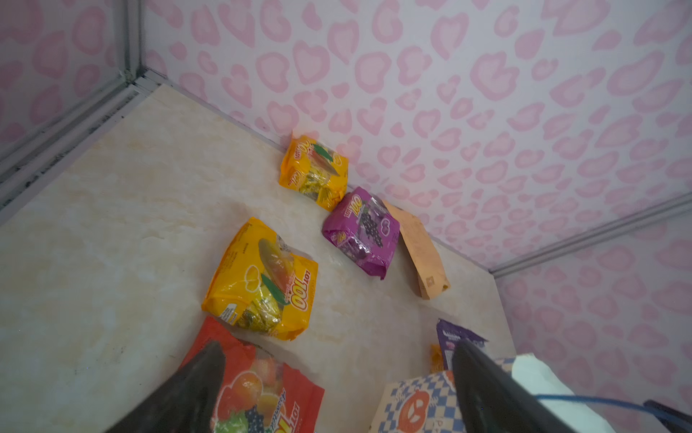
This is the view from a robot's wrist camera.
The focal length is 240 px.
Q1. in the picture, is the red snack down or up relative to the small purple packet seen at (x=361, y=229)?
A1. down

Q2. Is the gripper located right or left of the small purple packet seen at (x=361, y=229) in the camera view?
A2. left

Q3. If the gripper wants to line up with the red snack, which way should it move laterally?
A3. left

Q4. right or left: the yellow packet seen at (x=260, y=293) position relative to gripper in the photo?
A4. left

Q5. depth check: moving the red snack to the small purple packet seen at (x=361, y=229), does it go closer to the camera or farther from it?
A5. farther

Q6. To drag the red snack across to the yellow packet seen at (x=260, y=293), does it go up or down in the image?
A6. up

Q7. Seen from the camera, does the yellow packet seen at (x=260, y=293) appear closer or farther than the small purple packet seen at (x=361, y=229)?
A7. closer

